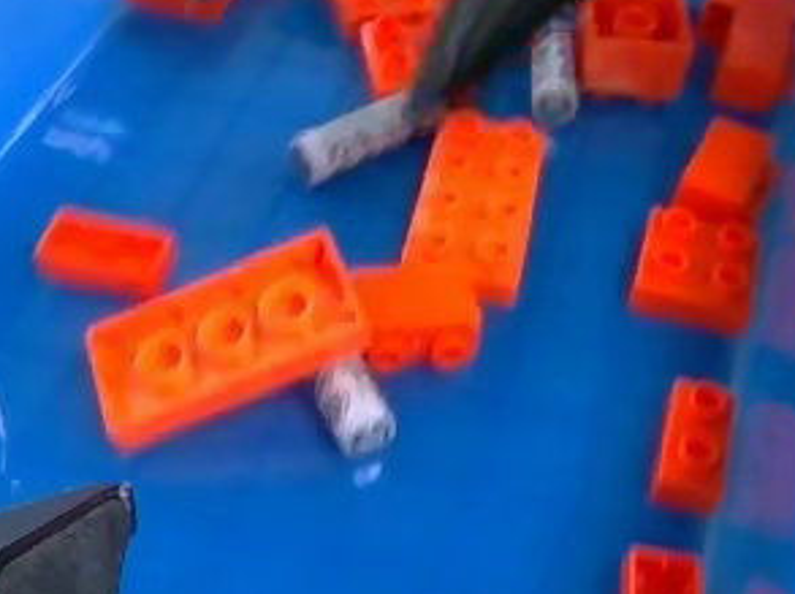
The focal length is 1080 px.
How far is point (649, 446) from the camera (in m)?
0.250
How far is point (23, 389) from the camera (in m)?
0.249
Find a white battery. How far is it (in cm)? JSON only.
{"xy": [356, 410], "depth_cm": 23.8}
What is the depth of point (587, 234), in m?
0.288
